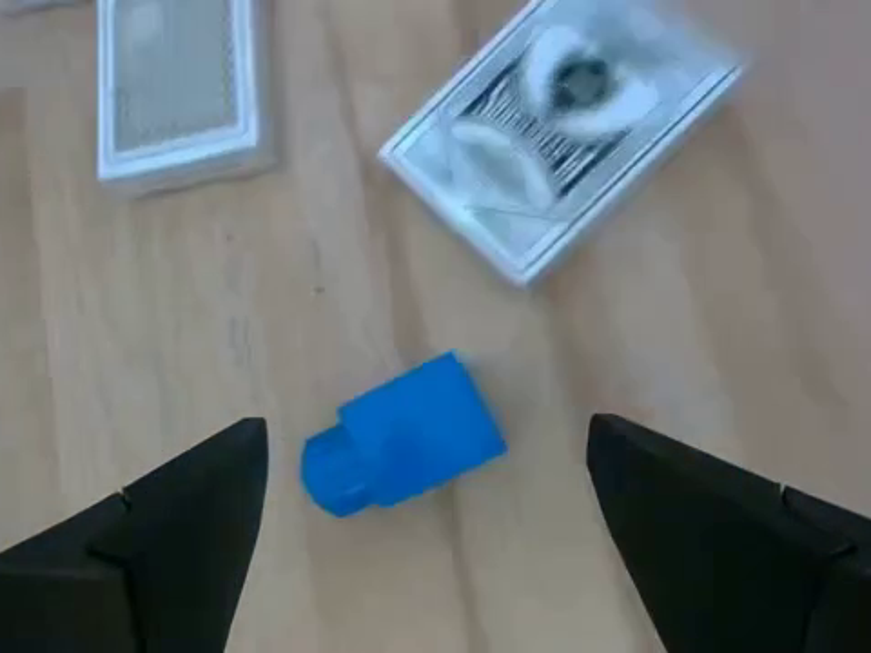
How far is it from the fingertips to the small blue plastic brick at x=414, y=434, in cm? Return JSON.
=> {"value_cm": 5.5}
